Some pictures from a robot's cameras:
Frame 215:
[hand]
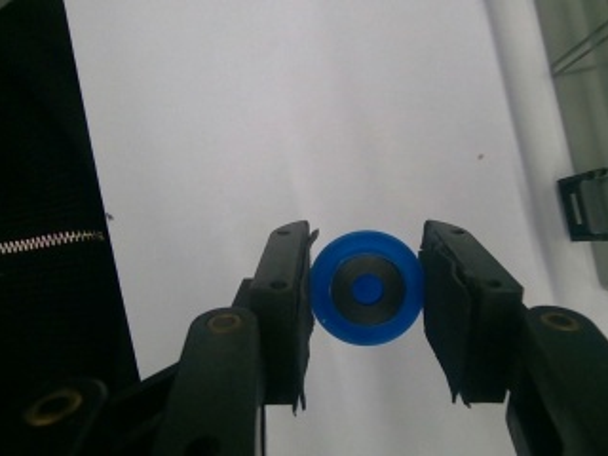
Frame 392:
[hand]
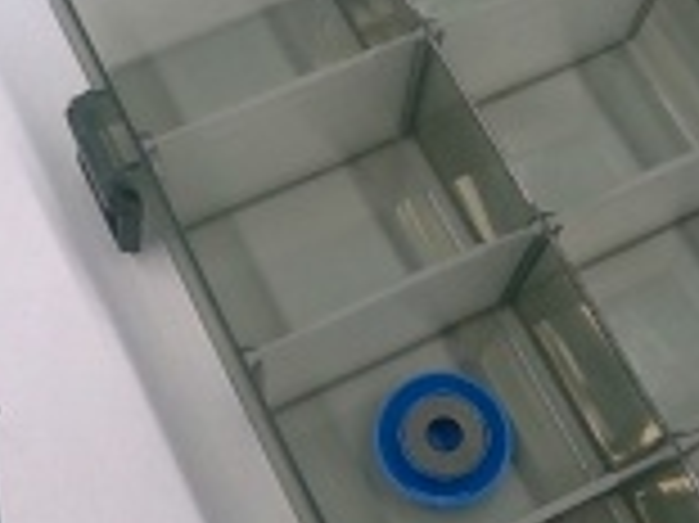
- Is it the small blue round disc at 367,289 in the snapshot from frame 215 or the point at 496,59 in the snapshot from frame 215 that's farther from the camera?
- the point at 496,59 in the snapshot from frame 215
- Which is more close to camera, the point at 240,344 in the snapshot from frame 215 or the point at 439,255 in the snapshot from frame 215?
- the point at 240,344 in the snapshot from frame 215
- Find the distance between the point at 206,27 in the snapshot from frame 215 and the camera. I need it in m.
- 0.177 metres
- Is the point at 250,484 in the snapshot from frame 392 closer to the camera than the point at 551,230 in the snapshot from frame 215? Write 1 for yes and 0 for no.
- 0
